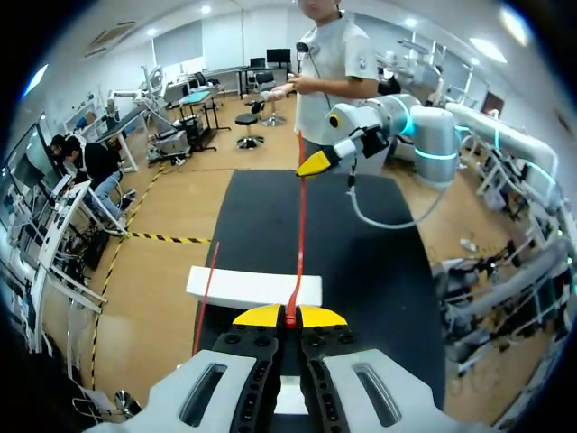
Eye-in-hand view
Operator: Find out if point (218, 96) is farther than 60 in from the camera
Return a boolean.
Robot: true
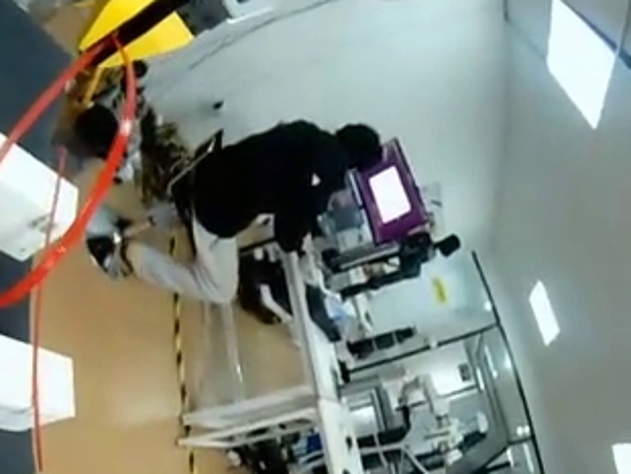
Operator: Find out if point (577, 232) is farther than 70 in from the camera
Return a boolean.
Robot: true
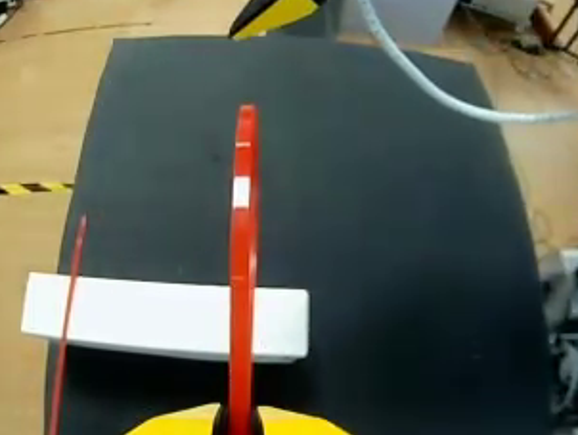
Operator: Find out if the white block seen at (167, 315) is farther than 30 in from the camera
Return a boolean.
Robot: false
